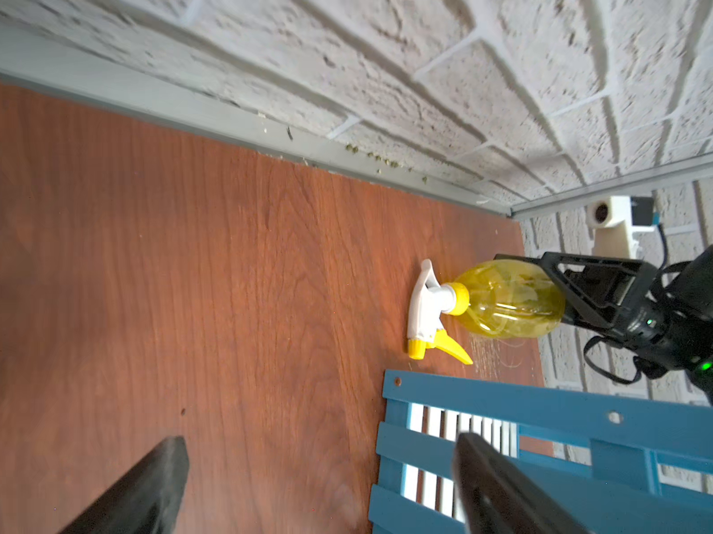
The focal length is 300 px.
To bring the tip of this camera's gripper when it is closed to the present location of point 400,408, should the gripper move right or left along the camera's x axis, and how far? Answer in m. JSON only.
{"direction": "right", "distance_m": 0.044}

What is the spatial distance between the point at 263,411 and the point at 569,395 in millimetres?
168

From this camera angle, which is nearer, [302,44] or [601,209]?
[302,44]

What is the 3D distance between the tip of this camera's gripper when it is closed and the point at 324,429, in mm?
119

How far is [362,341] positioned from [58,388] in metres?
0.184

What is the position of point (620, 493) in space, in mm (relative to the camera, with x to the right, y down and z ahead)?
(115, 94, 144)

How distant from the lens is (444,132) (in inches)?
11.91

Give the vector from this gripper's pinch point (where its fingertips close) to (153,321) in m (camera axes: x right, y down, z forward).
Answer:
(-0.086, -0.029, 0.039)

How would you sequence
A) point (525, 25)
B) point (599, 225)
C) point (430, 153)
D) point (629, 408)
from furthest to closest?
point (599, 225)
point (430, 153)
point (525, 25)
point (629, 408)

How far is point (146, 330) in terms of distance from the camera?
0.129 m

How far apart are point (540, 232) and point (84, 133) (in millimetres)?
760

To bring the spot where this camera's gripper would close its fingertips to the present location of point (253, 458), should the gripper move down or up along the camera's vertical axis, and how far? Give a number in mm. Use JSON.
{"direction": "down", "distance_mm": 47}

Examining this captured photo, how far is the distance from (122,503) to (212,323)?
3.93 inches

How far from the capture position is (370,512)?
21.7 centimetres

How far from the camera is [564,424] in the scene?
6.65 inches

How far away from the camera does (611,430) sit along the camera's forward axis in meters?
0.158

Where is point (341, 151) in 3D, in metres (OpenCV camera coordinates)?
(-0.015, -0.097, 0.271)

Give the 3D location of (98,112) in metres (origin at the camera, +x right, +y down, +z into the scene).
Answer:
(-0.121, -0.068, 0.130)

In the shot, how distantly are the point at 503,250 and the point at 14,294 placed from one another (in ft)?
1.911

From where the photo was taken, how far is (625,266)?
12.82 inches

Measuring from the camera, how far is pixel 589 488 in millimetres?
150

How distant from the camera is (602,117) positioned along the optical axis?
34.0 centimetres

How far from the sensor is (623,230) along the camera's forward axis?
1.207ft

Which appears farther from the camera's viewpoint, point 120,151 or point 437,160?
point 437,160

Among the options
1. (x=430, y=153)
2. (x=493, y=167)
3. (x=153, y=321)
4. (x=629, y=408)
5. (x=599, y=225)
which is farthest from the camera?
(x=493, y=167)

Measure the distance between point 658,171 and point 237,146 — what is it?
69.7 centimetres

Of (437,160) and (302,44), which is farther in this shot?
(437,160)
